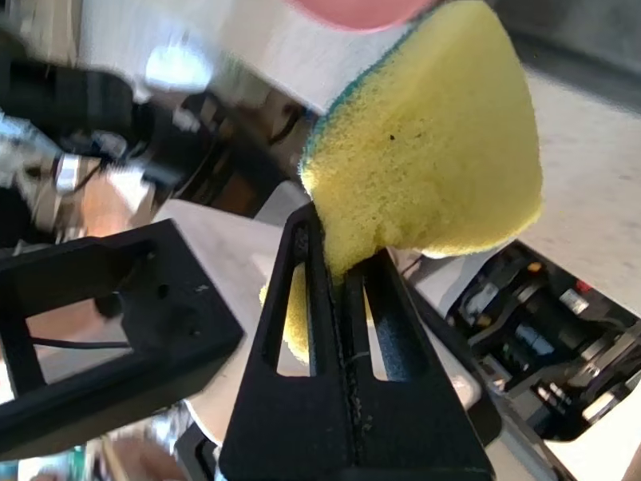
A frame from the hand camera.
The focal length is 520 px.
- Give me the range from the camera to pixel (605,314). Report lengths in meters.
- Approximately 0.964 m.
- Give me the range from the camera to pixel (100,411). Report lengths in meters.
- Approximately 0.214 m.
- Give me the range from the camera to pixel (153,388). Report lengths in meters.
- Approximately 0.226 m.
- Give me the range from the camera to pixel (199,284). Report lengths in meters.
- Approximately 0.264 m.
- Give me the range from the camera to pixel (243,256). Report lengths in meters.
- Approximately 0.319 m.
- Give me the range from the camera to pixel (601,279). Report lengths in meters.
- Approximately 0.325 m.
